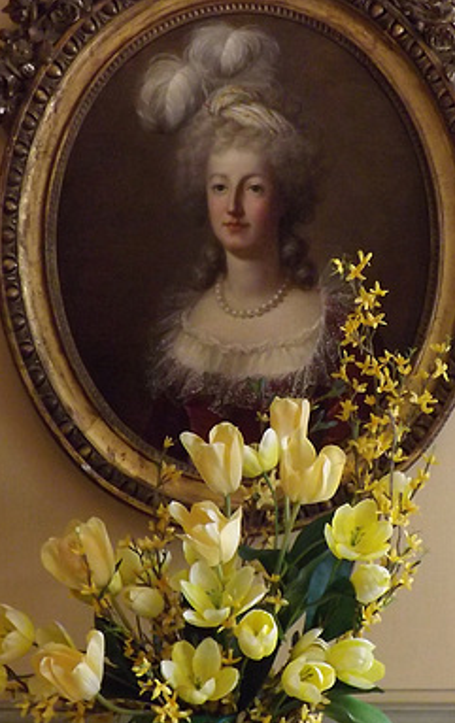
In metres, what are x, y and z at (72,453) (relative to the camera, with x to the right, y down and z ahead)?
(-0.23, 0.14, 1.87)

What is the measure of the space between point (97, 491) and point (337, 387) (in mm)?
408

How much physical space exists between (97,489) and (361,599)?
22.0 inches

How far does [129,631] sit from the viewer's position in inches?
60.4

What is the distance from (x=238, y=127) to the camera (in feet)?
6.29

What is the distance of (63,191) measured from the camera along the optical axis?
6.27 ft

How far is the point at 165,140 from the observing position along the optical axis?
6.28 feet

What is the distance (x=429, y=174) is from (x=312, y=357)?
0.33 m

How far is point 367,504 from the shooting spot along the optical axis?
1.51 meters

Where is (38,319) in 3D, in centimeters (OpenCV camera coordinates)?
(-29, -6, 190)

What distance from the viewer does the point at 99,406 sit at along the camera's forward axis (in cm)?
189

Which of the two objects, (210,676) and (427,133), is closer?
(210,676)

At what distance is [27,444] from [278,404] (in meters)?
0.53

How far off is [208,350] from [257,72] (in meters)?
0.43

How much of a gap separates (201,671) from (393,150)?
878 millimetres

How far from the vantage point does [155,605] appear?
151 centimetres

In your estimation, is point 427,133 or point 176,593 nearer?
point 176,593

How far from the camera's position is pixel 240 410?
6.15 ft

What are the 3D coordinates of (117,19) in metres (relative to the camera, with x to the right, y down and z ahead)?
(-0.17, -0.52, 1.90)

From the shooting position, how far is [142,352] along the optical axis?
1.90 m

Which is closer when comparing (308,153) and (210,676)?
(210,676)
